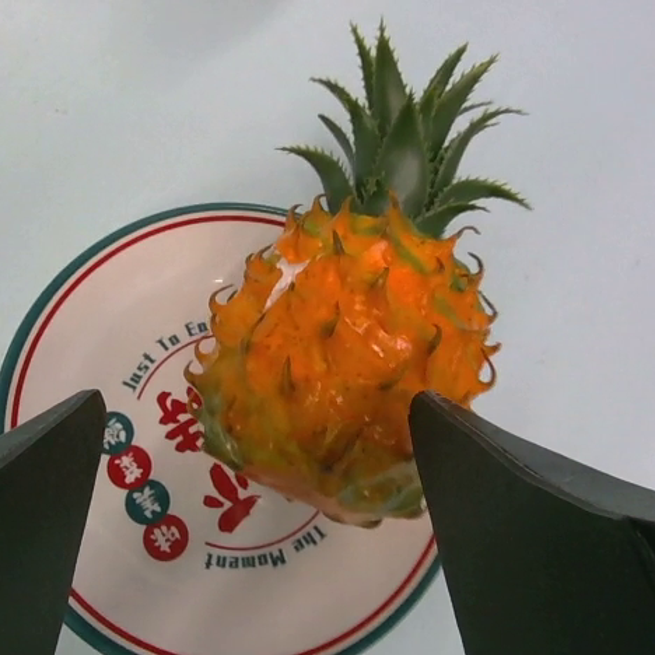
I need to know which of the plate at (203, 573) and the pineapple at (358, 314) is closer to the gripper fingertips.
a: the pineapple
b: the plate
a
